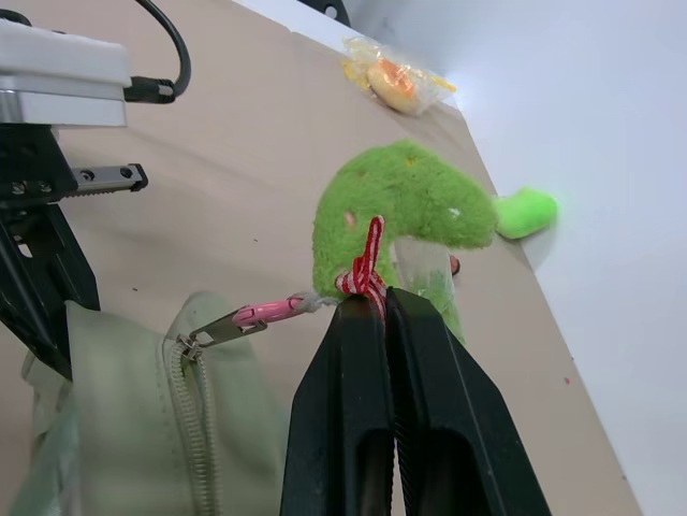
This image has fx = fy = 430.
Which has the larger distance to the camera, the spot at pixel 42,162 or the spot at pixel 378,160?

The spot at pixel 42,162.

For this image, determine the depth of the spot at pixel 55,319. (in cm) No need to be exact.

~16 centimeters.

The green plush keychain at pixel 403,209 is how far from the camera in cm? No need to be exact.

~12 centimeters.

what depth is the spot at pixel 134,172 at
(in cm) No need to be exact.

~21 centimeters.

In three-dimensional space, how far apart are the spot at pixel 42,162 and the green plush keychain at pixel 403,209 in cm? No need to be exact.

~13 centimeters.

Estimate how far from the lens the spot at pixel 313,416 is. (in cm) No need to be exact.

~6 centimeters.

